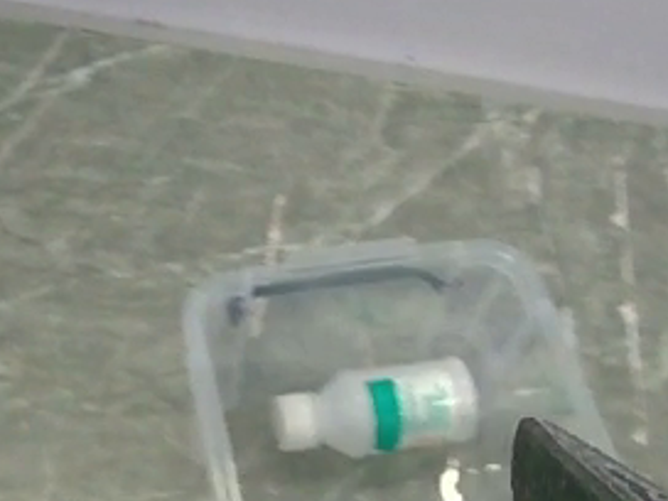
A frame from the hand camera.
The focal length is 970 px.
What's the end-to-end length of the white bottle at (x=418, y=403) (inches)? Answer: approximately 4.1 inches
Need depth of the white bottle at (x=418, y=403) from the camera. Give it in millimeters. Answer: approximately 484 millimeters
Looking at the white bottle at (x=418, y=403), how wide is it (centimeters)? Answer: approximately 4.2 centimeters
